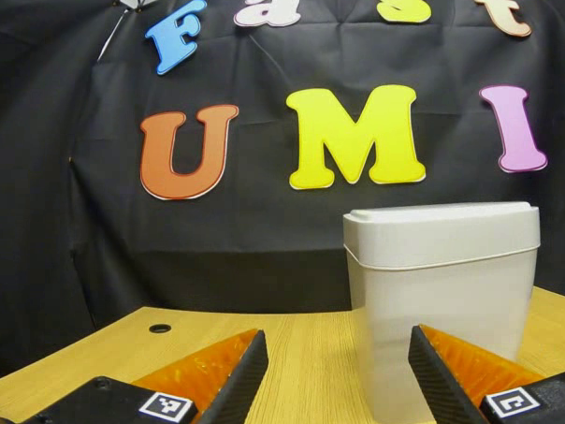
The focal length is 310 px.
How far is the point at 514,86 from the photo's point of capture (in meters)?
0.605

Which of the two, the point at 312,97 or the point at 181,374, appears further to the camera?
the point at 312,97

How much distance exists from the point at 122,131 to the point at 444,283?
878 millimetres

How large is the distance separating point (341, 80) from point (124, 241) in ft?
2.479

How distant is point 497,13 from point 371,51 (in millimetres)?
523

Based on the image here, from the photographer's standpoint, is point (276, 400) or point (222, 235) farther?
point (222, 235)

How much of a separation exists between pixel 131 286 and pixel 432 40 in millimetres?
1203

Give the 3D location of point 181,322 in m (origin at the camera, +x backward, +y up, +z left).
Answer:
(-0.605, -0.275, 0.238)

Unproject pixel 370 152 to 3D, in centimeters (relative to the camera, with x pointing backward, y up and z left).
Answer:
(-69.5, 16.8, -21.3)

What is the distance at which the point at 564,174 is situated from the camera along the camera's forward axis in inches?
21.55

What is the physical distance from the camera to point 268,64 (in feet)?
2.418

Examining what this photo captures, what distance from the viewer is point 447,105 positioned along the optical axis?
2.196 feet

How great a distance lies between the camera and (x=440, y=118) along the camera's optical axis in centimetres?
67.0

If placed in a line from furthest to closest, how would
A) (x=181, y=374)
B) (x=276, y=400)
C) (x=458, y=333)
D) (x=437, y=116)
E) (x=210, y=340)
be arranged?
1. (x=437, y=116)
2. (x=210, y=340)
3. (x=276, y=400)
4. (x=458, y=333)
5. (x=181, y=374)

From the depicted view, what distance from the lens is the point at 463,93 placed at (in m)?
0.662

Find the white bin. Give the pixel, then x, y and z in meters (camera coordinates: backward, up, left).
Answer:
[440,304], at (-0.209, -0.088, -0.126)

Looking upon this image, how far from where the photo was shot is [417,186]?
67.3 cm

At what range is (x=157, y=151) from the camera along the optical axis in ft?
2.470
